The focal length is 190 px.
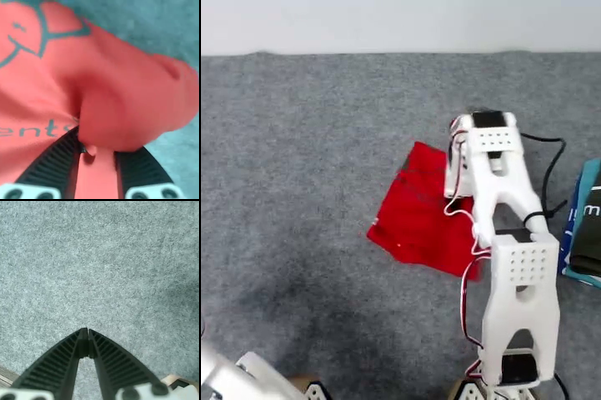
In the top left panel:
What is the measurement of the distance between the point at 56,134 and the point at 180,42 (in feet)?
0.320

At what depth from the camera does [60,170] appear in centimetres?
8.9

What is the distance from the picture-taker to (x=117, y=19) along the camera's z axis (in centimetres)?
9.0

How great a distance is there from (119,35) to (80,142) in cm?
6.7

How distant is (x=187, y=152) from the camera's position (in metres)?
0.141

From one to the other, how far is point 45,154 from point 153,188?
0.055 metres

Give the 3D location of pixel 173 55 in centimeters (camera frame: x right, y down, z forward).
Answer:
(3.9, -2.3, 9.7)

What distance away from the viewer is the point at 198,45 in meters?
0.094

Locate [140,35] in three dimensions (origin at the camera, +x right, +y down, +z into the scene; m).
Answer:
(0.021, -0.032, 0.093)

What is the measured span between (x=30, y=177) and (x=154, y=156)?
0.096m

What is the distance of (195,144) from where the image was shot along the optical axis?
13.5 cm

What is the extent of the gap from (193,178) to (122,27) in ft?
0.472

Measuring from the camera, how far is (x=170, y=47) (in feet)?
0.312

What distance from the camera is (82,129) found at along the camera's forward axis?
12.0cm

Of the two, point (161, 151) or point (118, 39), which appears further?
point (161, 151)

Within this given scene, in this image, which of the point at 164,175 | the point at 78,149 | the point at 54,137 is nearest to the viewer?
the point at 164,175

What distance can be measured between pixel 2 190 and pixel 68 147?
0.038 m

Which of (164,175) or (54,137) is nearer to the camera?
(164,175)

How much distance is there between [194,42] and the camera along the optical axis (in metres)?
0.093

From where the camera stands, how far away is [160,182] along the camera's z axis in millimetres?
82

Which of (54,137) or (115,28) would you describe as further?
(54,137)

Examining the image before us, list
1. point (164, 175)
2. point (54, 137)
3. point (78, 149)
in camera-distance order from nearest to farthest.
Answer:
point (164, 175)
point (78, 149)
point (54, 137)

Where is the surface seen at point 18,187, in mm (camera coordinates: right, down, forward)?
(-32, 34, 75)
